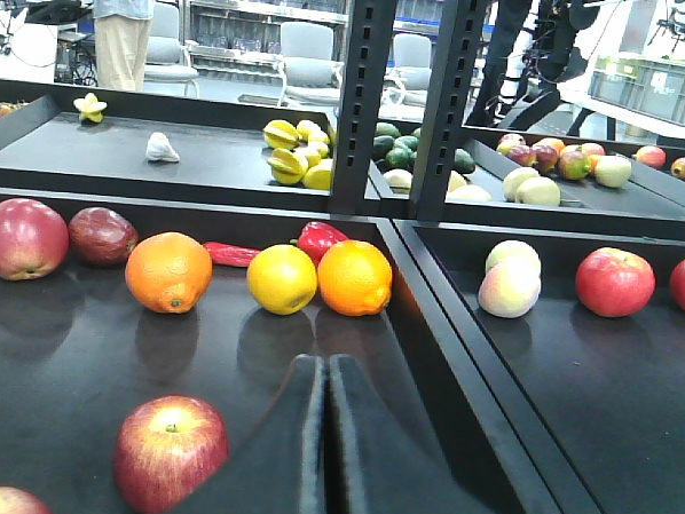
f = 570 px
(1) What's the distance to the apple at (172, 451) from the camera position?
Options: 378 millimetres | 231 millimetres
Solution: 378 millimetres
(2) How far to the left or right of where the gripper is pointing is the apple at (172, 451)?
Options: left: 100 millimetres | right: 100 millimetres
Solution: left: 100 millimetres
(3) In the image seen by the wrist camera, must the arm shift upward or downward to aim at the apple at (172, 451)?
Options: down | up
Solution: down
